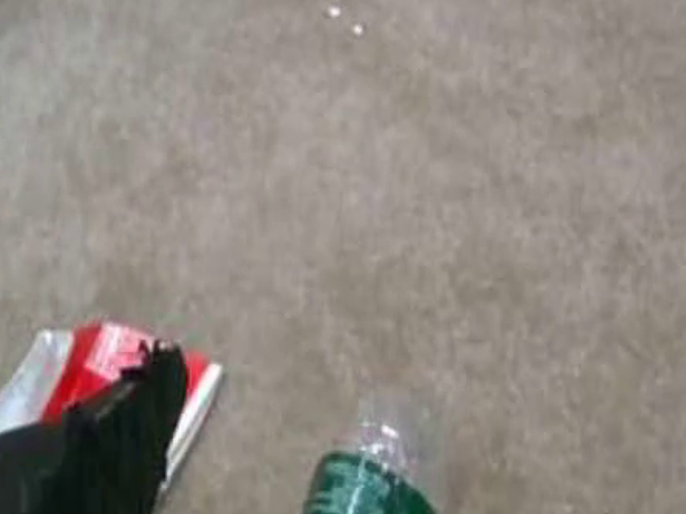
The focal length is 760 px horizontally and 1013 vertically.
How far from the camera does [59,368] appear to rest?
15.81 inches

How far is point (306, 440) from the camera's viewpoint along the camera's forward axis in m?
0.408

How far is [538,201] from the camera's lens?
0.471 metres

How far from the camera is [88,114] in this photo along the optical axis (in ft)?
1.964

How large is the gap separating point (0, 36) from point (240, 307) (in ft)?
1.106

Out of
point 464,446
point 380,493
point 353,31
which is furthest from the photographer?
point 353,31

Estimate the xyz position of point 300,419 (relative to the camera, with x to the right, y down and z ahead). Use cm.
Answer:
(-2.2, 6.8, 41.7)

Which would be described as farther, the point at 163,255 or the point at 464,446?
the point at 163,255

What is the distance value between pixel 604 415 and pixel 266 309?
0.205m

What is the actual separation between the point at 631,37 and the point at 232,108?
29.0 cm

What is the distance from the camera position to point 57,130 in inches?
23.38

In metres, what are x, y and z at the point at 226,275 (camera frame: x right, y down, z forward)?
(-0.071, 0.010, 0.485)

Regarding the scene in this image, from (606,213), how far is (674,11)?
167 mm

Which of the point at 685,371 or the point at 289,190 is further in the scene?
the point at 289,190

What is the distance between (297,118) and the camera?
55.3 centimetres

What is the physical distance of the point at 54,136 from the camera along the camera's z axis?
59.0 cm

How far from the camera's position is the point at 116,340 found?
43.7 centimetres

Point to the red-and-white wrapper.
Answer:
(84,378)
